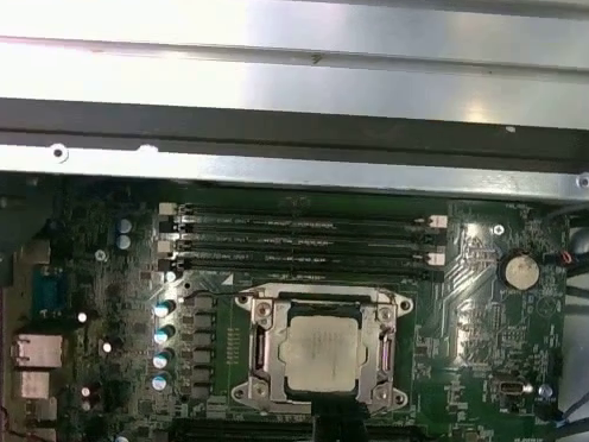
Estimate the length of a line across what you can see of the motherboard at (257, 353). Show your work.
True size ≈ 30.5 cm
Edges: (17, 345), (559, 365)
Size in pixels = √((559 − 17)² + (365 − 345)²) = 542 px
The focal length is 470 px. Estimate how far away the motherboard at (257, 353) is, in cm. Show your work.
Depth = focal length × true size ÷ size in pixels = 470 × 30.5 ÷ 542 = 26.4 cm
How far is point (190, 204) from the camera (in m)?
0.269
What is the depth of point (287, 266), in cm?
27.4
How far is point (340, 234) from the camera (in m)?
0.274
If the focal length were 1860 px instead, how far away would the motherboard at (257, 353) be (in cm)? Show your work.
Depth = focal length × true size ÷ size in pixels = 1860 × 30.5 ÷ 542 = 104.7 cm
